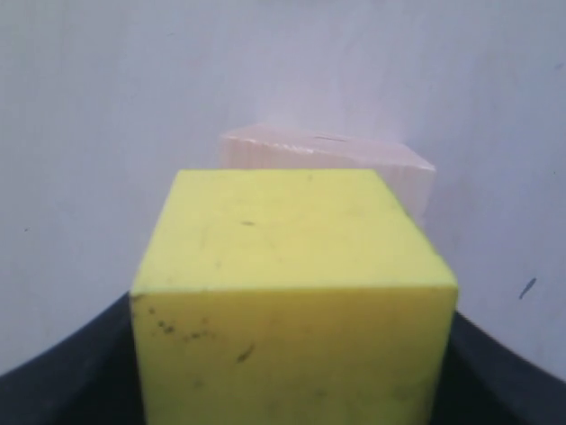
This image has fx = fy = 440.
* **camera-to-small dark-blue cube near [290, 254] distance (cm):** not found
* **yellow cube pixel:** [294, 293]
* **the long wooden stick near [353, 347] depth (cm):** no long wooden stick in view
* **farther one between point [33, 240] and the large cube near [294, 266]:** point [33, 240]
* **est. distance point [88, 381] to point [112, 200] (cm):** 20.2
